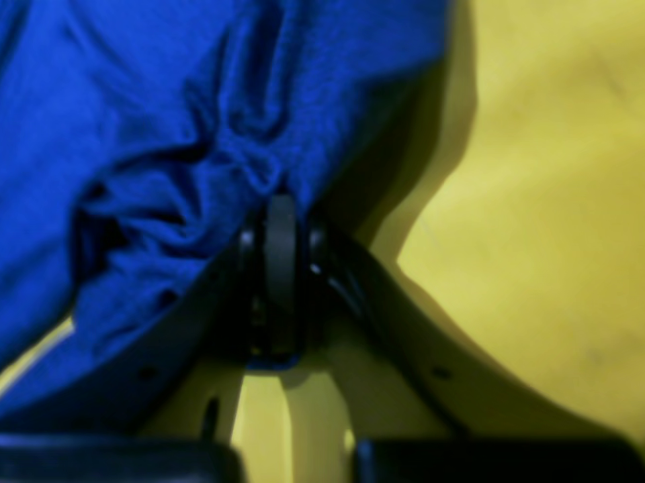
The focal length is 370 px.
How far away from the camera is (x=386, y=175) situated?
0.114 meters

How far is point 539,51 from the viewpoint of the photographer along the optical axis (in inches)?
4.09

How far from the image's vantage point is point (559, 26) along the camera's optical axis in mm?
102

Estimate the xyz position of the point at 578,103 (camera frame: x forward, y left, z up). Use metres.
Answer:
(0.101, -0.069, 0.037)

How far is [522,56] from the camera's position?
0.347ft

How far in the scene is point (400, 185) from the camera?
0.114 meters

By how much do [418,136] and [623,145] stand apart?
0.169 ft

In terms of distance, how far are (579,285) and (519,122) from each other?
0.048m

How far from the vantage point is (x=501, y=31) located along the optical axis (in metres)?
0.109

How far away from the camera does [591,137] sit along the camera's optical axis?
9.8cm

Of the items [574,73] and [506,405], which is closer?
[506,405]

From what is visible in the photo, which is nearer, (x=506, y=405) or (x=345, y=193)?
(x=506, y=405)

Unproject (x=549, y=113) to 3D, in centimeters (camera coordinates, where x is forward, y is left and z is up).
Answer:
(10.3, -6.3, 3.6)

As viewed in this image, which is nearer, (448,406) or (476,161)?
(448,406)

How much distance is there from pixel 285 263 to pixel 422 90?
66 mm

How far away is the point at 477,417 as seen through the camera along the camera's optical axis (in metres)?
0.051

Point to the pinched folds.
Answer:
(201, 168)

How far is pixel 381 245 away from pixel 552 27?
0.077 meters
